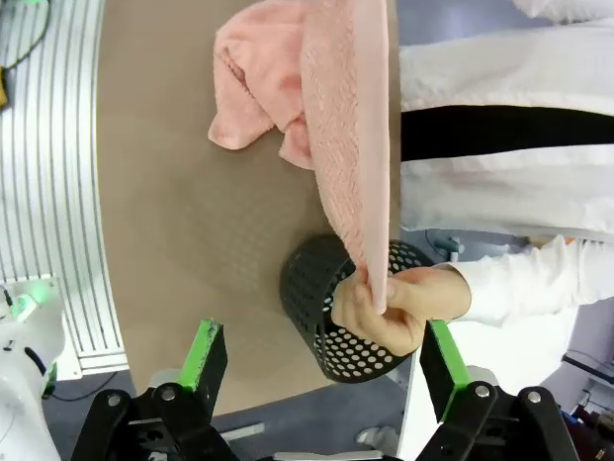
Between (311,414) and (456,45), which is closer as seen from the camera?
(456,45)

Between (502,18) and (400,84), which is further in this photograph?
(502,18)

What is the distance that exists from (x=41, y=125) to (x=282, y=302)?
1.994 feet

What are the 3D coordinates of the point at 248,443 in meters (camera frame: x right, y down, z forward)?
(-0.328, 1.185, 1.730)

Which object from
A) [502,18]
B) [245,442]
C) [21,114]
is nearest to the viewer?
[21,114]

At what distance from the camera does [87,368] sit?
663 mm

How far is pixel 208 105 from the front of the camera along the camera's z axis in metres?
0.56

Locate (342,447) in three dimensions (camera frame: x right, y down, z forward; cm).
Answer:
(23.0, 141.4, 202.8)

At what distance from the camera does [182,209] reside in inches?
22.78

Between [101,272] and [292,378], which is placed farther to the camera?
[292,378]

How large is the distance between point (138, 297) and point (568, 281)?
70.0cm

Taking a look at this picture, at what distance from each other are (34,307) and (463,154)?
90.5cm

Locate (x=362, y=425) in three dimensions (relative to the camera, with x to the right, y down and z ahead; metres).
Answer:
(0.356, 1.261, 2.056)

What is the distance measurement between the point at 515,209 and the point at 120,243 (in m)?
0.69

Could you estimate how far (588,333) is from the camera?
3.57 meters

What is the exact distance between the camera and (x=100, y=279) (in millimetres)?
656

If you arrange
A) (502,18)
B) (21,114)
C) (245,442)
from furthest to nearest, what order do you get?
(502,18)
(245,442)
(21,114)

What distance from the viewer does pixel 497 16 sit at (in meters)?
1.99

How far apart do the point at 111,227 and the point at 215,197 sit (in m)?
0.19

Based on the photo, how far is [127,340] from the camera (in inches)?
22.42

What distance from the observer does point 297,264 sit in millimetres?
626

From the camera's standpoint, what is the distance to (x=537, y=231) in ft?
1.80

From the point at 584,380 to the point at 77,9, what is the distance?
6506mm
